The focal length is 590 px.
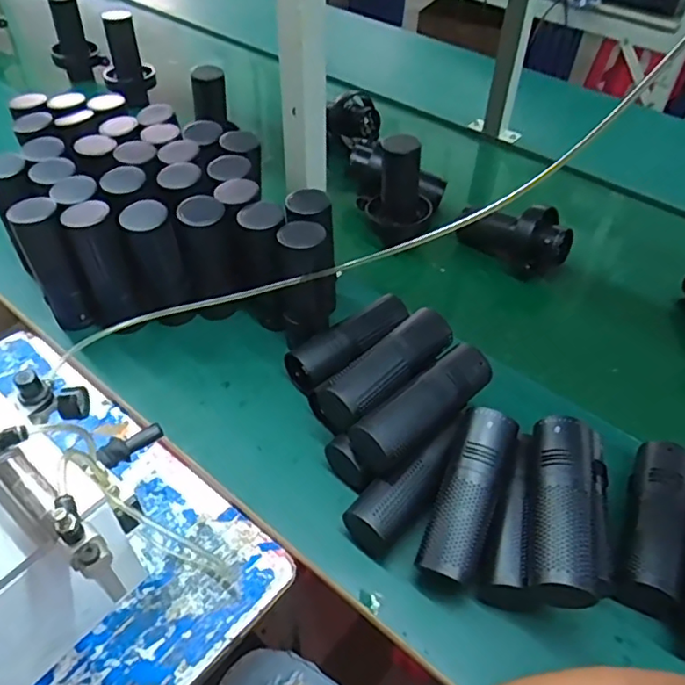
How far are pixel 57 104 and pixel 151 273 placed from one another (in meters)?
0.35

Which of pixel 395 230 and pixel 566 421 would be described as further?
pixel 395 230

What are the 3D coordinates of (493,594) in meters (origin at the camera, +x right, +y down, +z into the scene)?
(0.136, 0.226, 0.528)

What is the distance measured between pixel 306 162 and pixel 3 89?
1.00 m

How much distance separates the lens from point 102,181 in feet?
2.33

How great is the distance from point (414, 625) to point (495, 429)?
0.631 feet

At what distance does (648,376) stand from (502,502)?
428 millimetres

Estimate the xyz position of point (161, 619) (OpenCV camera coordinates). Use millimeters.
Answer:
(-168, 256, 545)

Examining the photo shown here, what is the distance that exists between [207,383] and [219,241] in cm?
17.3

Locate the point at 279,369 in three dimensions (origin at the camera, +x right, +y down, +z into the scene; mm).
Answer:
(-78, 33, 729)

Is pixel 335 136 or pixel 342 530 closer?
pixel 342 530

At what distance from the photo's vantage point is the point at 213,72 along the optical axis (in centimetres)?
95.0

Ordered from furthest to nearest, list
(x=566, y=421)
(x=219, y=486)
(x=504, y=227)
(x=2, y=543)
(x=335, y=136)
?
(x=335, y=136)
(x=504, y=227)
(x=219, y=486)
(x=566, y=421)
(x=2, y=543)

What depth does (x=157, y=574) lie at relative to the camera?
574 millimetres

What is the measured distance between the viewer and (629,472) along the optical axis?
61.7cm

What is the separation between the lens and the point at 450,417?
23.89 inches

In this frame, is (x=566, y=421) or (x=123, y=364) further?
(x=123, y=364)

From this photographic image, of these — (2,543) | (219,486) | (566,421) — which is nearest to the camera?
(2,543)

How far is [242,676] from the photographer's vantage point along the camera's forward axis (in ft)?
2.06

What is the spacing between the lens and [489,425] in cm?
56.4

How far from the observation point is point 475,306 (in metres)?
0.91

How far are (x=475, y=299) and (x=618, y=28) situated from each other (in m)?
1.31

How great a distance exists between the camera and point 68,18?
120.1cm
